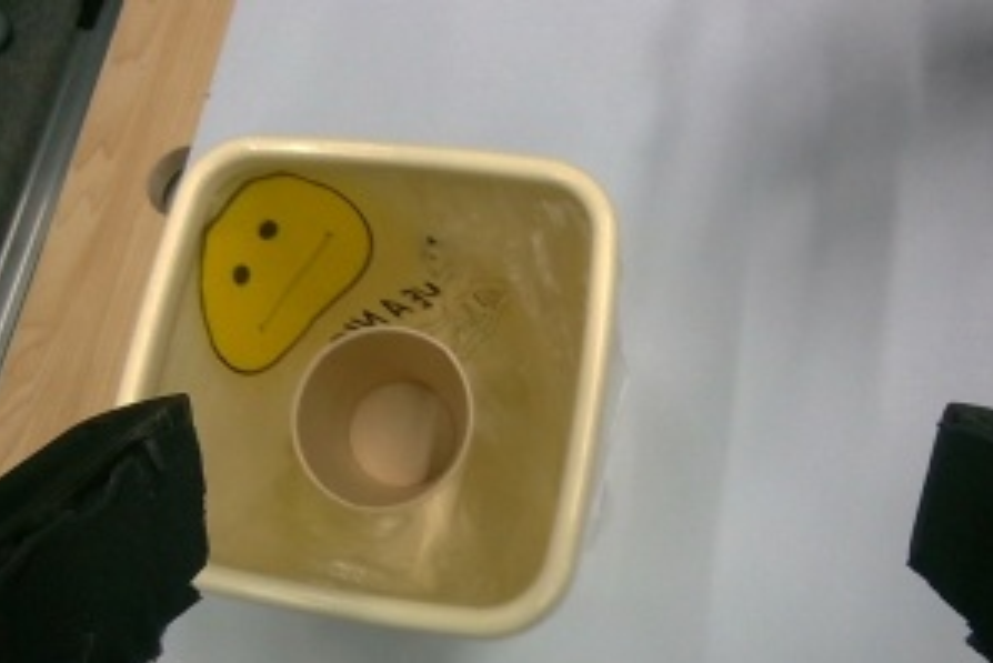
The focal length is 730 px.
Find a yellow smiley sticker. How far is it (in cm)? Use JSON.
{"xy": [284, 254], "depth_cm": 29.5}
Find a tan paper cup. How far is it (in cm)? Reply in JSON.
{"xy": [384, 408], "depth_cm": 35.6}
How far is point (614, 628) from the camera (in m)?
0.342
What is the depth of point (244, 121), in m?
0.440
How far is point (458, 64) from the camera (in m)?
0.428
